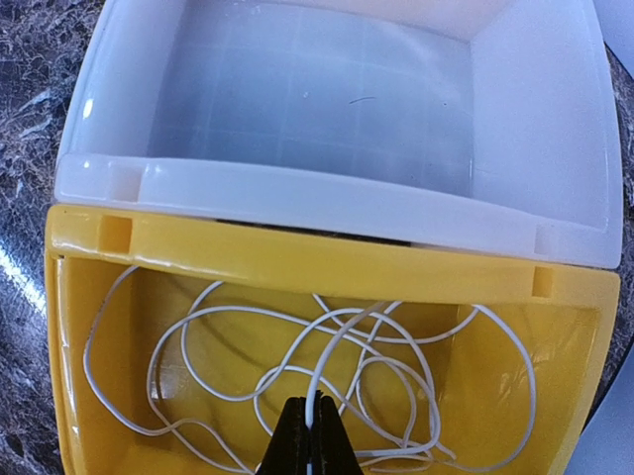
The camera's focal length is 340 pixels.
the yellow bin at pixel (x=298, y=260) distance from lens - 0.059 meters
further back: the white bin at pixel (x=298, y=189) or pixel (x=48, y=95) - Pixel (x=48, y=95)
range to pixel (x=83, y=76) - 0.094 meters
spatial distance the white bin at pixel (x=298, y=189) to the yellow bin at pixel (x=298, y=260) - 0.013 meters
estimated depth of pixel (x=406, y=161) - 0.140 meters
distance from camera to pixel (x=420, y=172) - 0.140 meters
